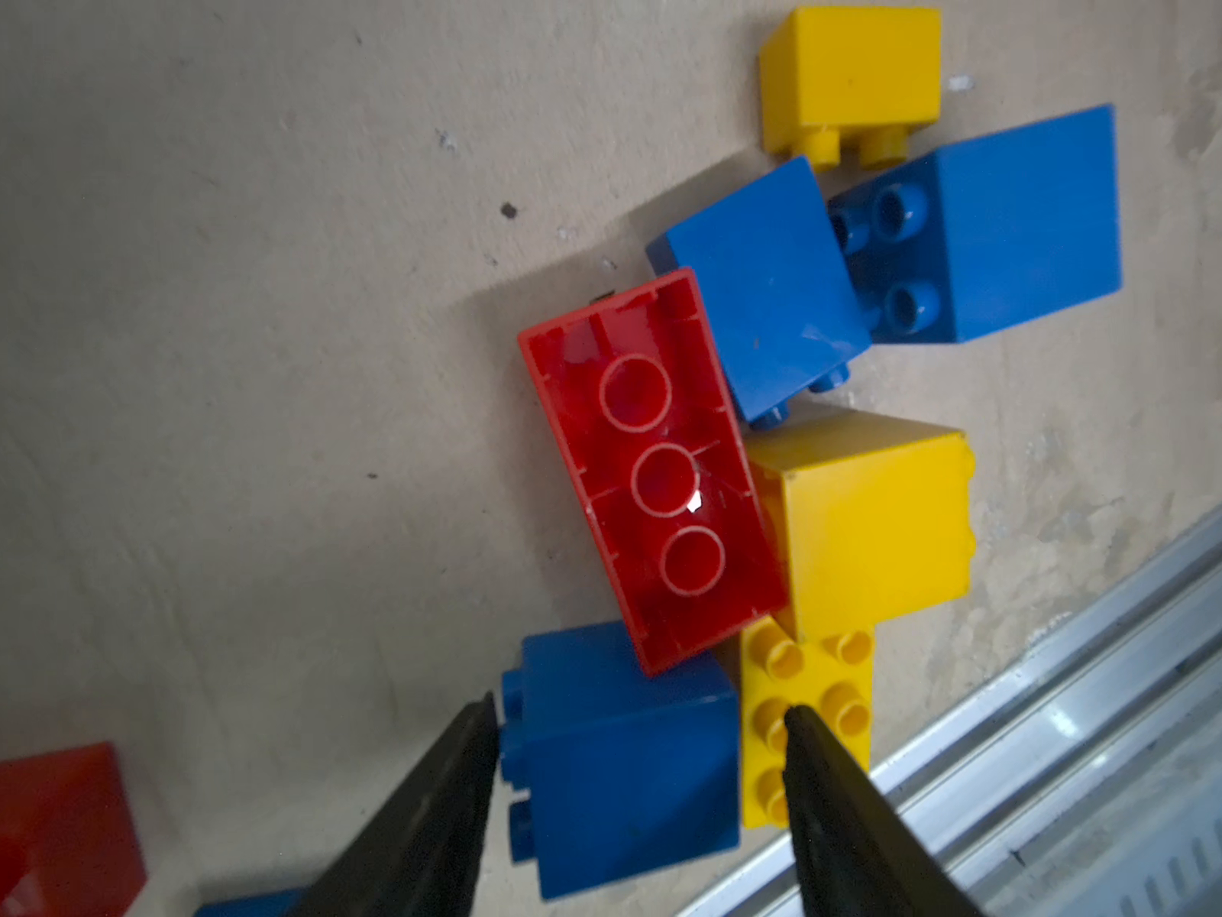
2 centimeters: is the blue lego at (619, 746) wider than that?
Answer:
yep
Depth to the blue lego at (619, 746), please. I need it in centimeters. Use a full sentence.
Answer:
The distance from the camera to the blue lego at (619, 746) is 9.0 centimeters.
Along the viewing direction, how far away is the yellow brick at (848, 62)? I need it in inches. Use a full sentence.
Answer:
The yellow brick at (848, 62) has a depth from the camera of 3.8 inches.
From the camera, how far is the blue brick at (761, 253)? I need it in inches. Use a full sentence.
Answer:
Looking through the camera, the blue brick at (761, 253) is about 3.9 inches away.
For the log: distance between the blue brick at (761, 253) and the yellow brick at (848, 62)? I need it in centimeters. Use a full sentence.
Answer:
The 3D distance between the blue brick at (761, 253) and the yellow brick at (848, 62) comes to 3.7 centimeters.
